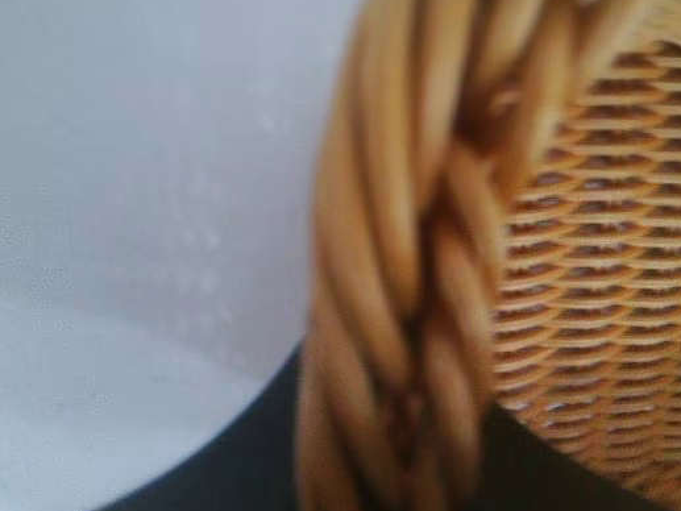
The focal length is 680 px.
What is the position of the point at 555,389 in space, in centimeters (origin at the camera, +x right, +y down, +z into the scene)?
(5.6, 3.5, 17.6)

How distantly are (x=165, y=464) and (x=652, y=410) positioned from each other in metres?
0.131

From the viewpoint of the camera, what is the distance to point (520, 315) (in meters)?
0.164

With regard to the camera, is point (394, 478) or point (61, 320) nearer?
point (394, 478)

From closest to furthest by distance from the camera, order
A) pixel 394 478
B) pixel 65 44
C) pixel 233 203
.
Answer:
pixel 394 478 → pixel 65 44 → pixel 233 203

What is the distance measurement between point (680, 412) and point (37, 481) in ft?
0.556

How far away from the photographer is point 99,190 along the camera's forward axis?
15.3 cm

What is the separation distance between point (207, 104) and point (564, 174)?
8.1 cm

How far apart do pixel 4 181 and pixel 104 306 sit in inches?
1.39

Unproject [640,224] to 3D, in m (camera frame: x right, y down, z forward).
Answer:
(0.073, -0.008, 0.163)

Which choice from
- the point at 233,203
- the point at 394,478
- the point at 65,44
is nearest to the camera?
the point at 394,478

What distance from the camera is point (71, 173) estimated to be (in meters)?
0.150

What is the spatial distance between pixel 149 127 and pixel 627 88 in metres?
0.106

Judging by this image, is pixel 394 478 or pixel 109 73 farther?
pixel 109 73

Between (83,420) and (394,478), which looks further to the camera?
(83,420)

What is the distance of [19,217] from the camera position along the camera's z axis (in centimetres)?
15.1

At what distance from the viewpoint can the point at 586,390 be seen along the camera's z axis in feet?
0.583

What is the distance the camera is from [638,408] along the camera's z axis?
18.3cm

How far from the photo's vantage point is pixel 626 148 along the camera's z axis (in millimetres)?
154

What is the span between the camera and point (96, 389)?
17.1 centimetres

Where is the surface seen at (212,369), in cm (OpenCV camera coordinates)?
(-3.2, 2.9, 17.6)

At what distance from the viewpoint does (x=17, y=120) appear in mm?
144
